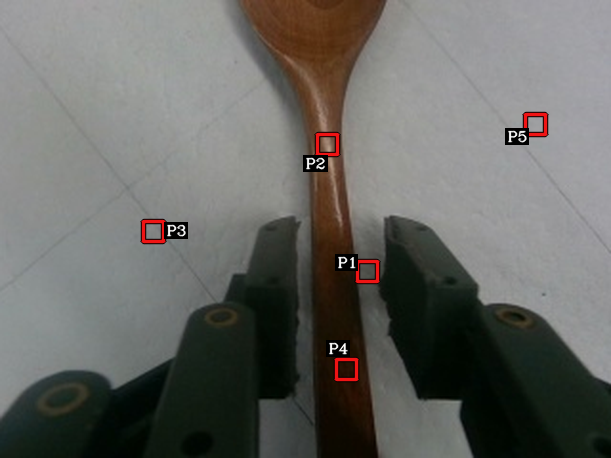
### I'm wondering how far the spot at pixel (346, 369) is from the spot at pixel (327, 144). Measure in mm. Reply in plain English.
Close to 49 millimetres.

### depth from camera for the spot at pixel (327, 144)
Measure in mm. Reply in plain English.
Roughly 92 millimetres.

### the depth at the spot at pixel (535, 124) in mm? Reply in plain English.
115 millimetres.

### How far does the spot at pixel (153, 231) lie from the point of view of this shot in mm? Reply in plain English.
I'd estimate 115 millimetres.

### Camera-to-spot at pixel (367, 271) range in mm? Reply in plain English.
I'd say 115 millimetres.

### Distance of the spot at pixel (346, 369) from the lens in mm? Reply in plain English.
88 millimetres.

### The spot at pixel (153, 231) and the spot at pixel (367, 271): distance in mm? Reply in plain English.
60 millimetres

